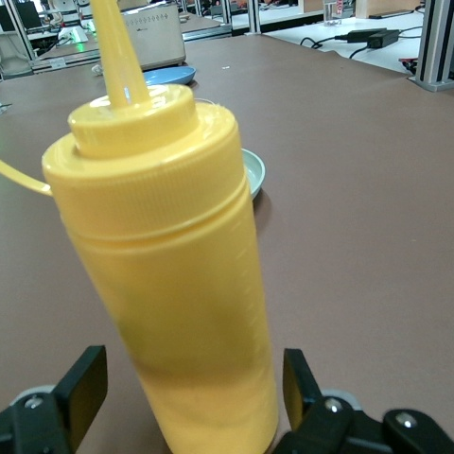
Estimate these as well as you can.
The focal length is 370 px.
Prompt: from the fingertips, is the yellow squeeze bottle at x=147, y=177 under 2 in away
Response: no

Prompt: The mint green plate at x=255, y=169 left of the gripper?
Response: no

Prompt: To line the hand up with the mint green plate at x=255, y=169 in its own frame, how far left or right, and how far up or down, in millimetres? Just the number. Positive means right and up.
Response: (52, 97)

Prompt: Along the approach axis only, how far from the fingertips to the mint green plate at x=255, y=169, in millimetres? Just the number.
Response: 264

